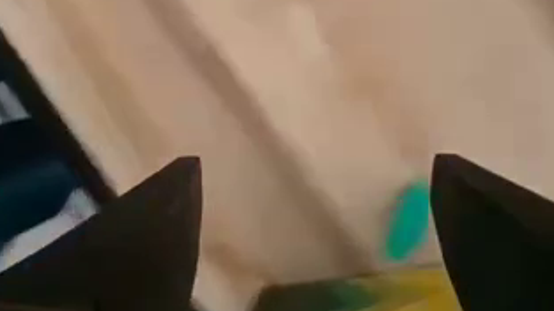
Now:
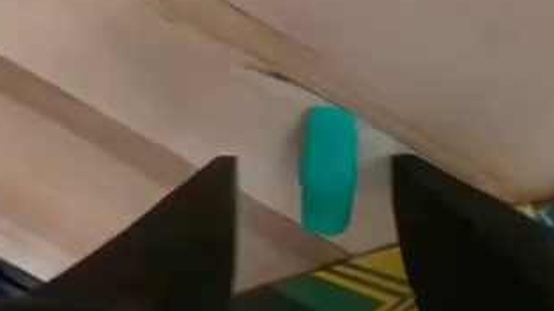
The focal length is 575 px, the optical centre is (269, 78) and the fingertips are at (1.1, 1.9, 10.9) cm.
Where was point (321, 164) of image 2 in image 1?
[402, 216]
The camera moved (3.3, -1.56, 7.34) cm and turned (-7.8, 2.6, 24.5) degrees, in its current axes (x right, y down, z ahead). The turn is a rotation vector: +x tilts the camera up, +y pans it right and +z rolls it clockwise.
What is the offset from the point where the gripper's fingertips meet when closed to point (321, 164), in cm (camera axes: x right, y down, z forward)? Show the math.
In image 1: (402, 216)
Lens distortion: small
Without the rotation = (402, 216) rotated by (7.8, -2.6, -24.5) degrees = (401, 77)
Disparity in y = 77 - 164 = -87 px
Pixels from centre = 77 - 78 = -1 px
Depth = (focal length * move down - pixels from centre * move ahead) / disparity = (575 * (-1.56) - (-1) * 7.34) / (-87) = (-897 - (-7.34)) / (-87) = -889.66 / (-87) = 10.2 cm
Right of the camera = (x - centre x) * depth / focal length = (321 - 269) * 10.2 / 575 = 0.9 cm
Down from the camera = (y - centre y) * depth / focal length = (164 - 78) * 10.2 / 575 = 1.5 cm
Offset = (right, down, depth) - fingertips = (0.9, 1.5, 10.2) - (1.1, 1.9, 10.9) = (-0.2, -0.4, -0.7) cm
If I closed now, would that point be between the fingertips? yes
